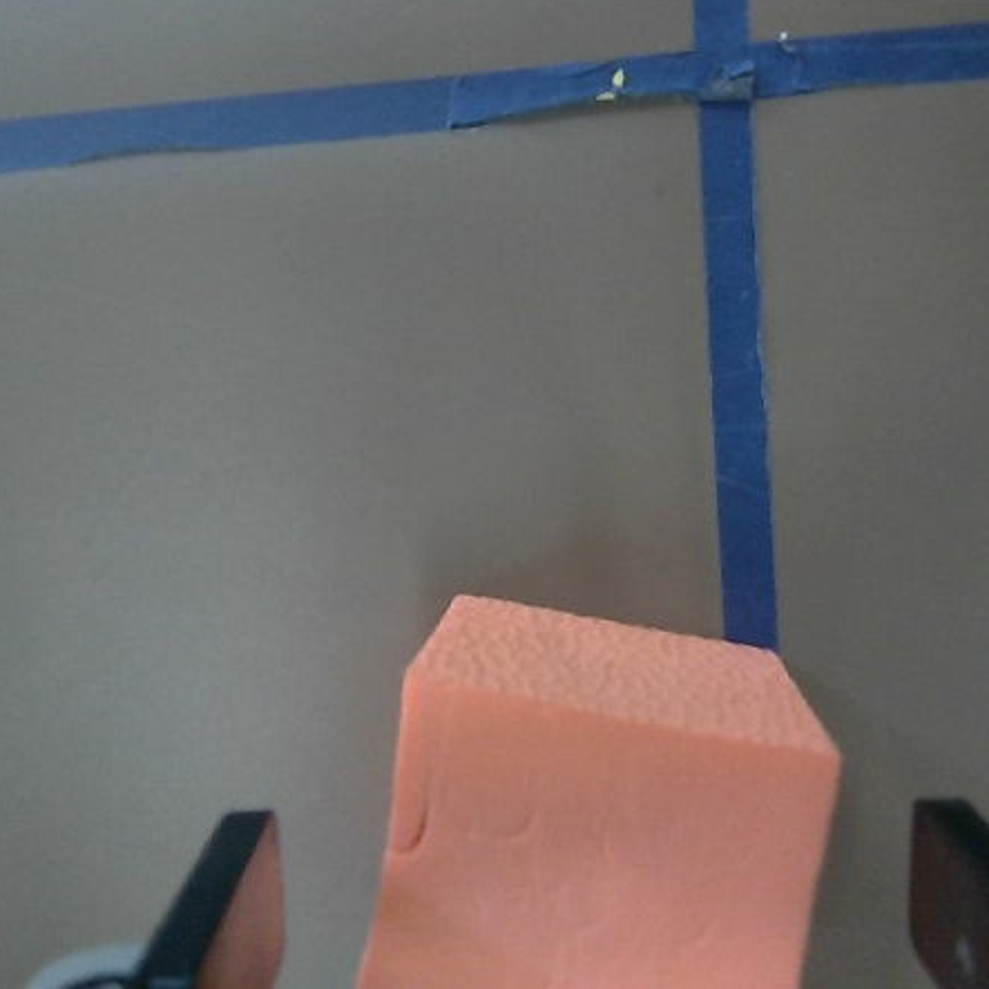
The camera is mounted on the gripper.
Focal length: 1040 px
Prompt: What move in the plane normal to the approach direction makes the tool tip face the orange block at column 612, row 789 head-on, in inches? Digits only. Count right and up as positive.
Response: 0.1, 0.7

